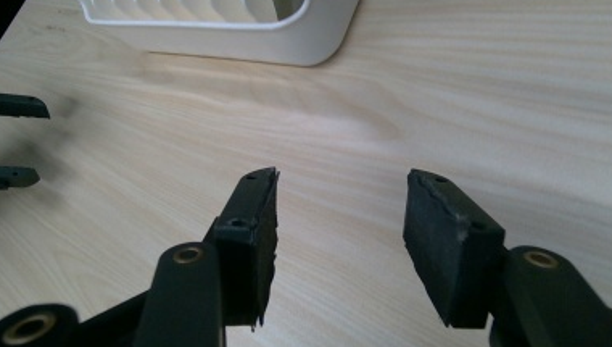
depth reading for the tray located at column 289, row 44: 7.8in
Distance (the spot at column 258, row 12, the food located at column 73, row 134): Not visible
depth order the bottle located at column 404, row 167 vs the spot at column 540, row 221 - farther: Bottle not visible
